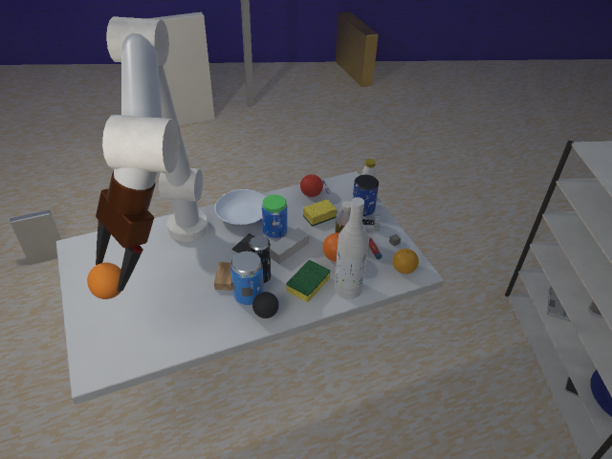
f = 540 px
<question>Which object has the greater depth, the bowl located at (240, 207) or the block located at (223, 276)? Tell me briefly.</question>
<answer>Farther: the bowl</answer>
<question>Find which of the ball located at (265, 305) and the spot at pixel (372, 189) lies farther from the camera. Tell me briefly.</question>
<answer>That's the spot at pixel (372, 189).</answer>
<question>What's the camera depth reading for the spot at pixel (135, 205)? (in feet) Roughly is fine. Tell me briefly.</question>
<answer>The spot at pixel (135, 205) sits about 3 ft away.</answer>
